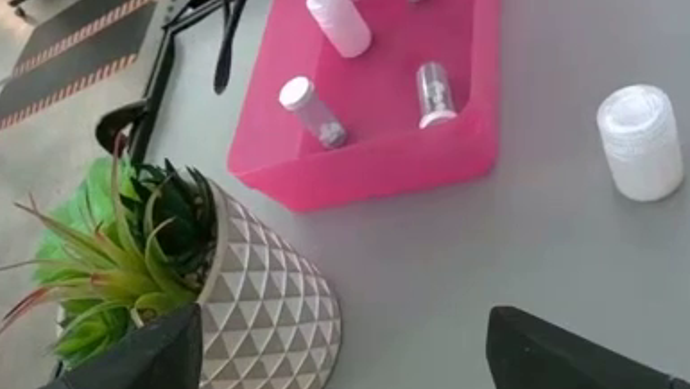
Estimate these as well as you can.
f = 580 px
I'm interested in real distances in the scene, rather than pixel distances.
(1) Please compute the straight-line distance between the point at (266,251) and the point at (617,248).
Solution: 18.6 cm.
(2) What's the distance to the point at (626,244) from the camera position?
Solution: 31.4 cm.
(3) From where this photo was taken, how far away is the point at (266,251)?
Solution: 31.6 cm.
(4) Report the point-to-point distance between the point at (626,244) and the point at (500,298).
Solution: 6.9 cm.
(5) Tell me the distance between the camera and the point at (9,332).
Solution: 214.1 cm.
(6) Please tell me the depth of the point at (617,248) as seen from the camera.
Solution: 31.5 cm.
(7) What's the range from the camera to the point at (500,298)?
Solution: 33.1 cm.
